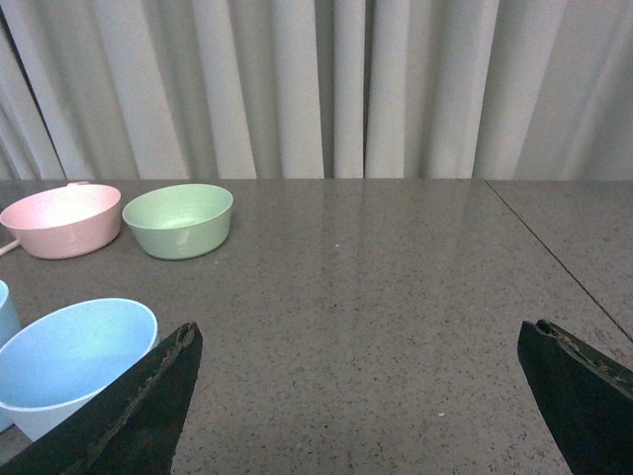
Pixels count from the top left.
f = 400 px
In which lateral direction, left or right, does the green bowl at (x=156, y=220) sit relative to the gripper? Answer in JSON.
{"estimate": "left"}
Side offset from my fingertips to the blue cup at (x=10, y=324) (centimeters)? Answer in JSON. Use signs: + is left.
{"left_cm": 20}
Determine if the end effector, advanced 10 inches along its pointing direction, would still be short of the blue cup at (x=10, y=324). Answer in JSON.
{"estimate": false}
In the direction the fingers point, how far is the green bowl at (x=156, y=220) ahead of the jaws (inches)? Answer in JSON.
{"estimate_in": 14}
